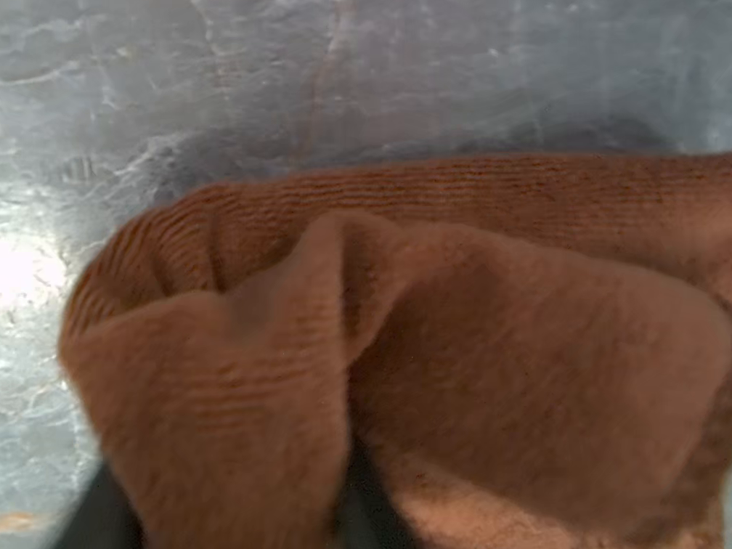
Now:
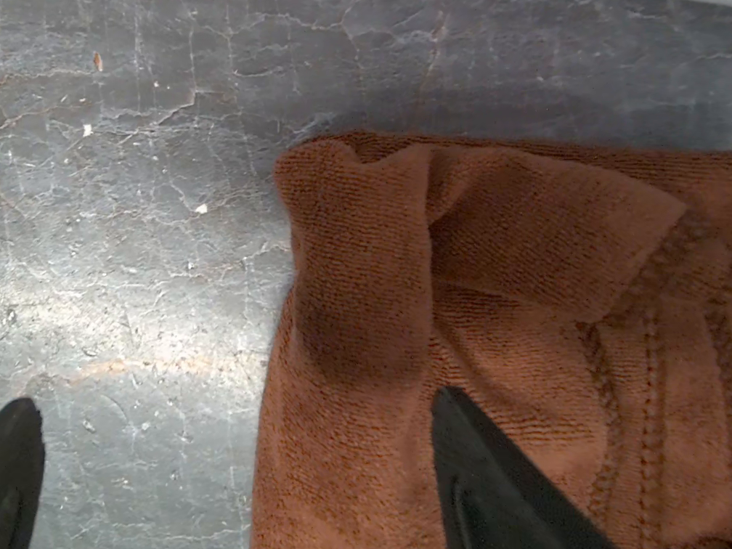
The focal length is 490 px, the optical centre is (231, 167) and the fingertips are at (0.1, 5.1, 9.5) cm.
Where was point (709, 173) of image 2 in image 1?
[719, 200]
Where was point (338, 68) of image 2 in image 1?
[179, 57]
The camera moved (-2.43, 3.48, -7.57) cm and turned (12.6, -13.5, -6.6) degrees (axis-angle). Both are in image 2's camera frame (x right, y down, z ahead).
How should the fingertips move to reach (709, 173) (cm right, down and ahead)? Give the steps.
Same point in image 1: (719, 200)
Lens distortion: small
Corrected for the turn = (719, 200) rotated by (-12.6, 13.5, 6.6) degrees = (1060, 437)
Disparity in x = 1060 - 709 = 351 px
Pixels from centre = 1060 - 231 = 829 px
Depth = (focal length × move right - pixels from centre × move ahead) / disparity = (490 × (-2.43) - 829 × (-7.57)) / 351 = (-1190.7 - (-6275.53)) / 351 = 5084.83 / 351 = 14.5 cm
Right of the camera = (x - centre x) × depth / focal length = (709 - 231) × 14.5 / 490 = 14.1 cm
Down from the camera = (y - centre y) × depth / focal length = (173 - 167) × 14.5 / 490 = 0.2 cm
From the fingertips = (right, down, depth) - fingertips = (14.1, 0.2, 14.5) - (0.1, 5.1, 9.5) = (14.0, -4.9, 5.0) cm
If I closed now, would that point be between the fingertips? no
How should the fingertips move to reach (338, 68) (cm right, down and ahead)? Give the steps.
Same point in image 1: (179, 57)
Lens distortion: small
Corrected for the turn = (179, 57) rotated by (-12.6, 13.5, 6.6) degrees = (302, 168)
Disparity in y = 168 - 68 = 100 px
Pixels from centre = 168 - 167 = 1 px
Depth = (focal length × move down - pixels from centre × move ahead) / disparity = (490 × 3.48 - 1 × (-7.57)) / 100 = (1705.2 - (-7.57)) / 100 = 1712.77 / 100 = 17.1 cm
Right of the camera ≈ 3.8 cm
Down from the camera ≈ -3.2 cm
From the fingertips = (right, down, depth) - fingertips = (3.8, -3.2, 17.1) - (0.1, 5.1, 9.5) = (3.7, -8.3, 7.6) cm
If I closed now, would that point be between the fingertips? no
